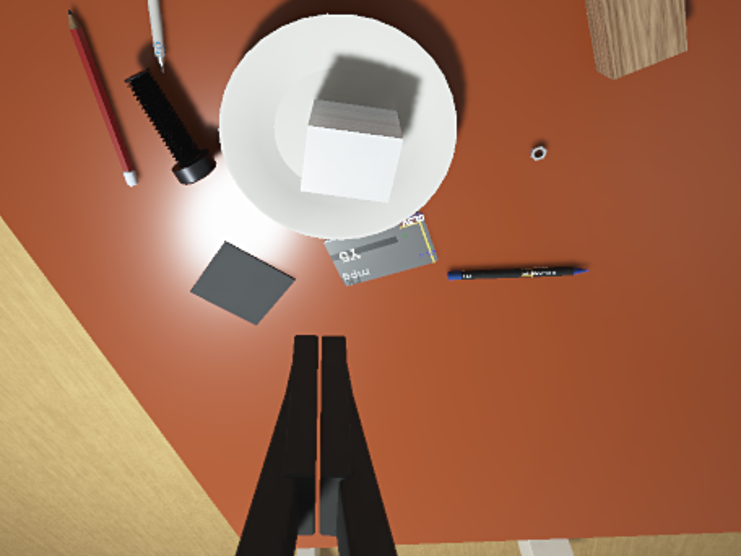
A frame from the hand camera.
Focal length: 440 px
**Where does the nut at (540, 155) sit laterally compared with the fingertips, in cm?**
right: 15.8cm

**Where is the pencil at (101, 98) vertically relative to where my hand is pointing, in the wrist camera image, in cm?**
up: 2.2cm

**Along the gripper's pointing direction, how far is the fingertip plane from the bolt at (171, 129), in cm?**
about 20.5cm

**Which side would I find the bolt at (171, 129) on relative to my fingers, left or right?**
left

**Along the approach vector, what's the offset from the TCP to the block at (351, 150), in cm?**
about 16.4cm

**So if I just push forward from here, do I pass within 4cm of the block at (351, 150)?**
yes

